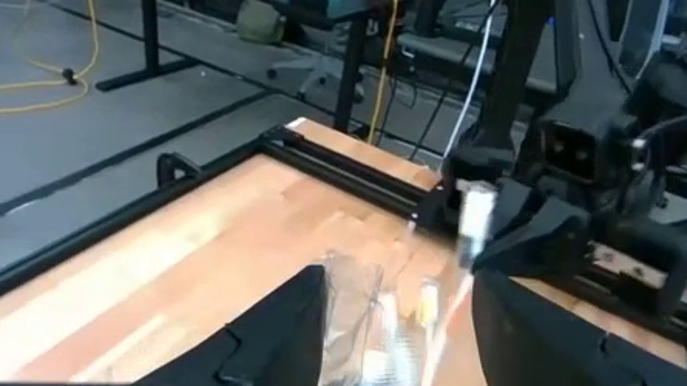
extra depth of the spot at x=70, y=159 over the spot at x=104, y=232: 163.0 cm.
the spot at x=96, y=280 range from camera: 59.8 cm.
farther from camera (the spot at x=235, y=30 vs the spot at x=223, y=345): The spot at x=235, y=30.
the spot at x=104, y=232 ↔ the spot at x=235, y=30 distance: 364.8 cm.
